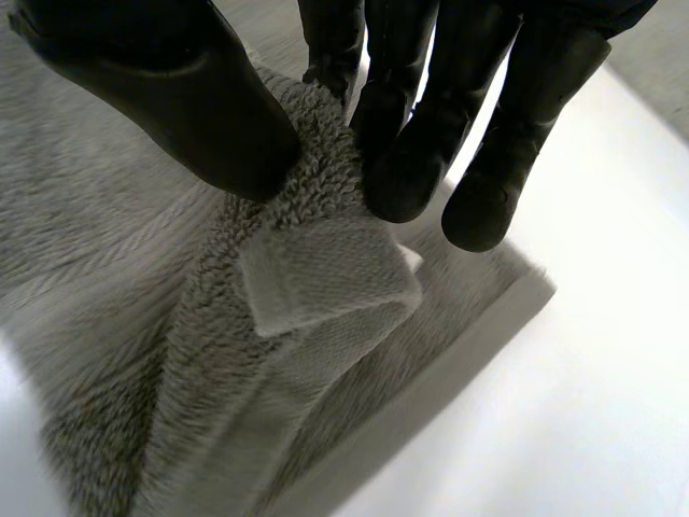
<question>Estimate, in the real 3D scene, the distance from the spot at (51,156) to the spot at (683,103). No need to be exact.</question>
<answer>about 618 mm</answer>
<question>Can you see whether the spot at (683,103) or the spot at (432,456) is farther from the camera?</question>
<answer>the spot at (683,103)</answer>
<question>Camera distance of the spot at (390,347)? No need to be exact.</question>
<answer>about 190 mm</answer>
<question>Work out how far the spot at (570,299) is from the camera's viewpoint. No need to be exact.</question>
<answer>about 257 mm</answer>
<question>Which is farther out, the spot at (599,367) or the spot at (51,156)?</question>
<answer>the spot at (599,367)</answer>
